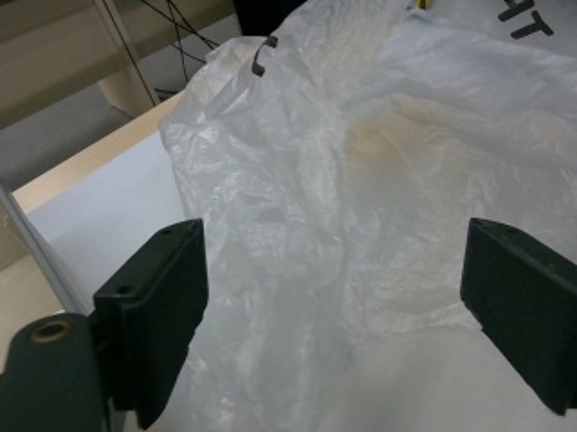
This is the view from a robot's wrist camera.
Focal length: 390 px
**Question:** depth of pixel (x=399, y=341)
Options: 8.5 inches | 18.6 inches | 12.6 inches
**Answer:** 8.5 inches

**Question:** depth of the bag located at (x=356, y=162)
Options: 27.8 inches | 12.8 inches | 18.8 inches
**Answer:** 12.8 inches

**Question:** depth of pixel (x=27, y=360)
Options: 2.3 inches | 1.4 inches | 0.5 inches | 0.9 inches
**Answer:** 2.3 inches

